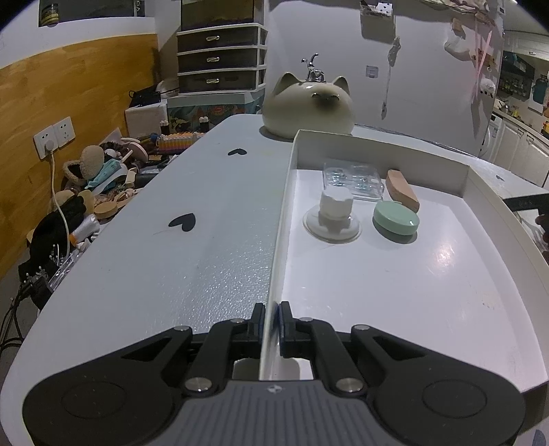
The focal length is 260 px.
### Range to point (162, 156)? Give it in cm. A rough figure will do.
about 82 cm

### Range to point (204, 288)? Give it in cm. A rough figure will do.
about 19 cm

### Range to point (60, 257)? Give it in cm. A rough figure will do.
about 44 cm

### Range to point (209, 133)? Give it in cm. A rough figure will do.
about 44 cm

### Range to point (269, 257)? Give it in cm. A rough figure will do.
about 21 cm

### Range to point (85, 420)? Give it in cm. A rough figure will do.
about 4 cm

